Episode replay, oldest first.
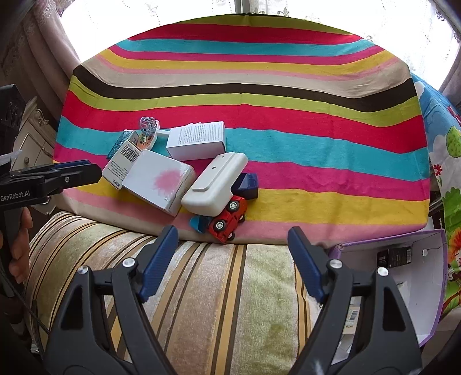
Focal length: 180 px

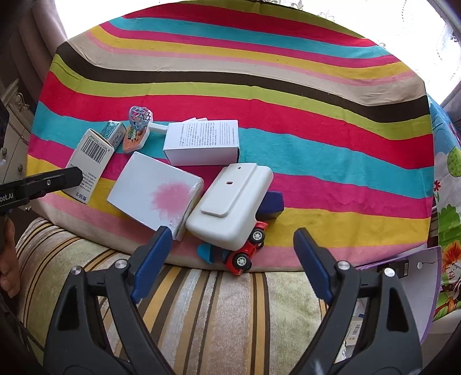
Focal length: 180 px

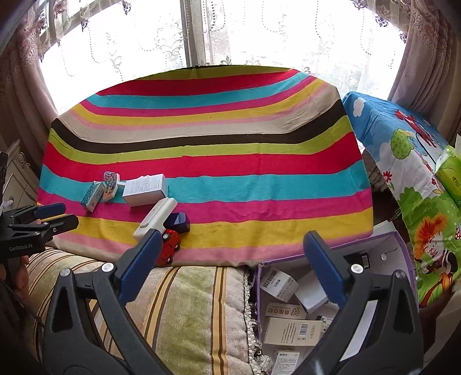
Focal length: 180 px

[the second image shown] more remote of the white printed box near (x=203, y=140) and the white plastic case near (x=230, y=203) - The white printed box
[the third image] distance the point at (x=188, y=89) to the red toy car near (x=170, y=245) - 0.56 meters
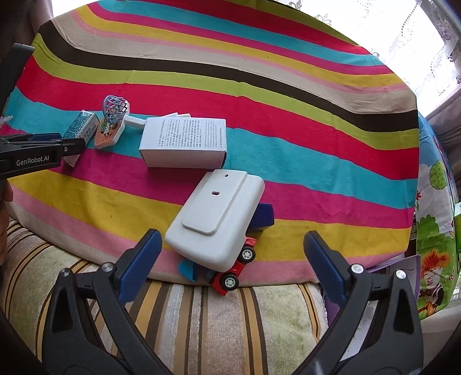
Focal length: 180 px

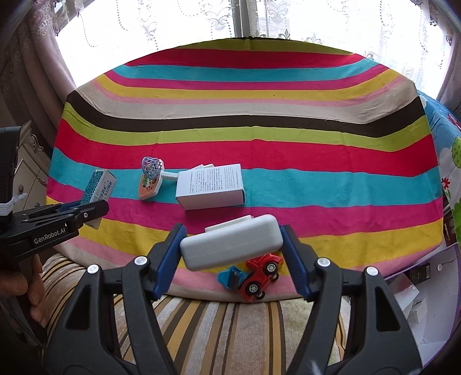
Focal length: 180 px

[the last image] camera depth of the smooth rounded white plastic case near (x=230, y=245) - 0.09 meters
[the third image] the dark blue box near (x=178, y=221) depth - 0.26 meters
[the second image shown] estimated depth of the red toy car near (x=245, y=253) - 0.14 meters
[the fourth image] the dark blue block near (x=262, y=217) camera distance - 0.15 meters
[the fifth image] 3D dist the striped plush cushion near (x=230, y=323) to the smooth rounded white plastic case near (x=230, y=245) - 0.10 meters
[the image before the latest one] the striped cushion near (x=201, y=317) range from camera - 0.11 meters
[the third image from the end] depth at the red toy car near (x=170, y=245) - 0.24 meters
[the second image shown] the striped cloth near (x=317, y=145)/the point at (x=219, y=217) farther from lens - The striped cloth near (x=317, y=145)
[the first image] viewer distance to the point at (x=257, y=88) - 0.35 meters
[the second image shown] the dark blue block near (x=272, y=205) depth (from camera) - 0.17 meters
